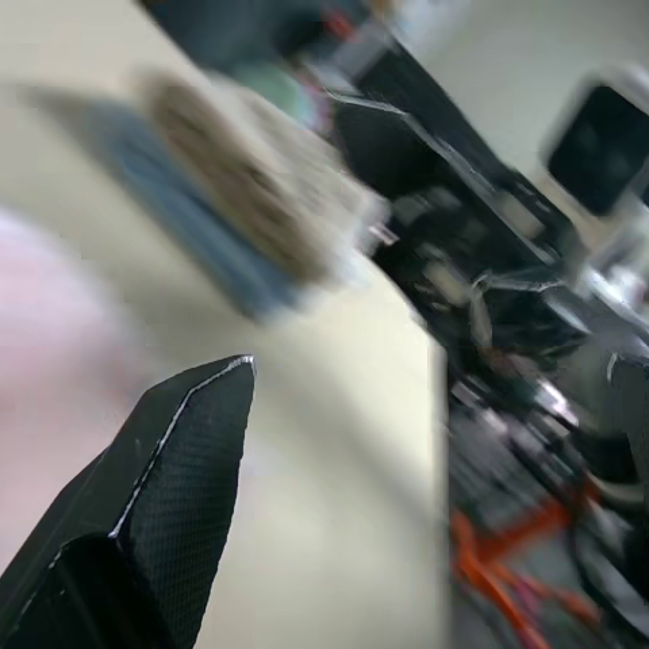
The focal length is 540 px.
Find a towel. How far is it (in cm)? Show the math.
Pixel: (277, 183)
Opposite edges: (155, 80), (354, 249)
Span in the image = √((354 − 155)² + (249 − 80)²) = 261 px
Physical span ≈ 15.4 cm
Distance from the camera = focal length × physical span / span in the image = 540 × 15.4 / 261 = 31.9 cm
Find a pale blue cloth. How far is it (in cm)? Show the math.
Pixel: (256, 284)
Opposite edges: (169, 230), (204, 198)
Span in the image = √((204 − 169)² + (230 − 198)²) = 47 px
Physical span ≈ 2.9 cm
Distance from the camera = focal length × physical span / span in the image = 540 × 2.9 / 47 = 33.3 cm
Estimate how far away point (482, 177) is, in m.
0.21
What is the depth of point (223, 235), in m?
0.33
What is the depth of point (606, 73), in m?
0.20
